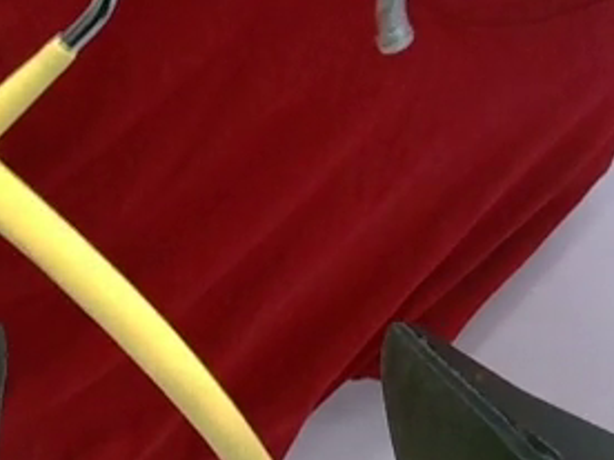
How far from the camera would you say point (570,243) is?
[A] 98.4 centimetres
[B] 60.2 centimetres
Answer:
B
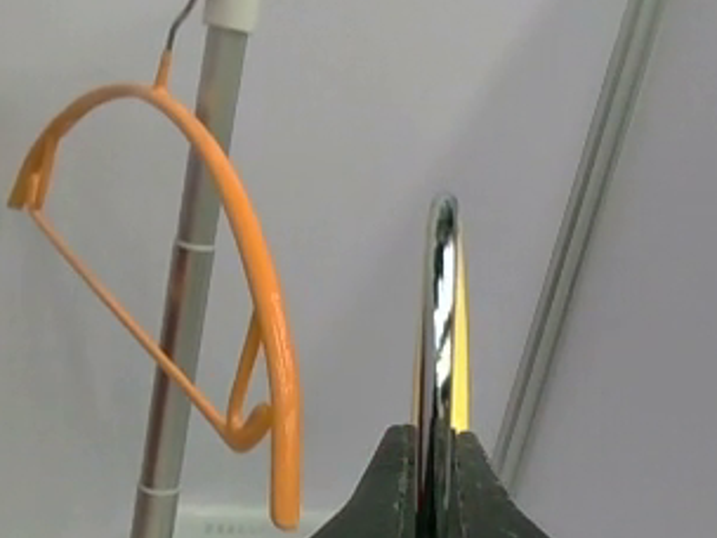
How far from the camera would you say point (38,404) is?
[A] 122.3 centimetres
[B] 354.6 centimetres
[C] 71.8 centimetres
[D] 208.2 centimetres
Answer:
C
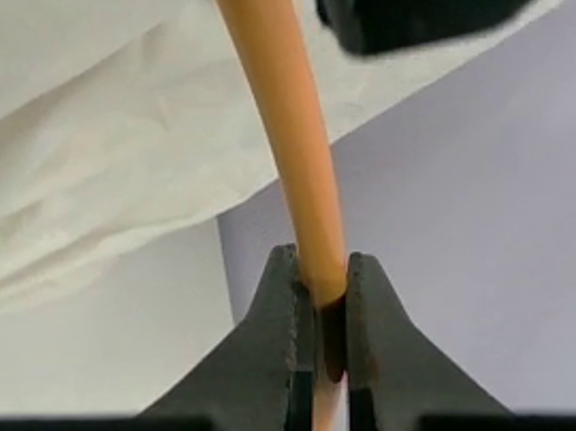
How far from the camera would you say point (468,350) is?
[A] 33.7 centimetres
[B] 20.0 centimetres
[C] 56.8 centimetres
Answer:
C
